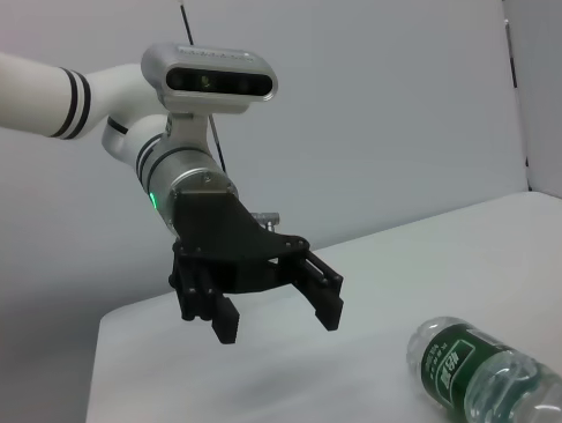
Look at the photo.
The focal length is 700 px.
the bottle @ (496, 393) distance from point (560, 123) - 0.530 m
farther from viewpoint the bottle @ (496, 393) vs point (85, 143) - Point (85, 143)
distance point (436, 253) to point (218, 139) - 0.309 m
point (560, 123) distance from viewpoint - 0.861 m
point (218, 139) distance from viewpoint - 0.897 m
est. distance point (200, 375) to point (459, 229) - 0.400 m
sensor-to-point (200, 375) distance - 0.665 m
